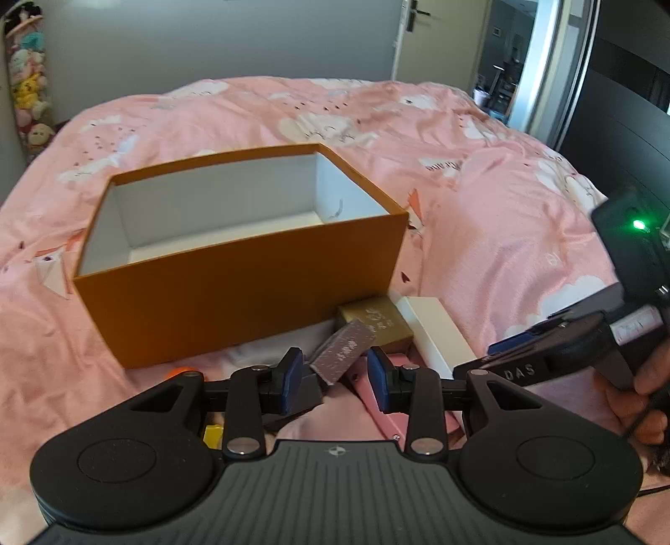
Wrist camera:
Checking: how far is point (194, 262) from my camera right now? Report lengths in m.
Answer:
Approximately 0.209 meters.
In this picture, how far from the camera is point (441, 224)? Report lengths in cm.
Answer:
About 41.0 centimeters from the camera.
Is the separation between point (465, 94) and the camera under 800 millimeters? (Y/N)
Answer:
N
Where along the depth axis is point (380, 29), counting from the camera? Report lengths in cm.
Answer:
159.3 centimeters from the camera.
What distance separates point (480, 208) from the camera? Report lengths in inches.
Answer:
Its depth is about 14.6 inches.
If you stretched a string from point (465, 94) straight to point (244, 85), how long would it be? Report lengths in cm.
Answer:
Close to 93.8 centimeters.
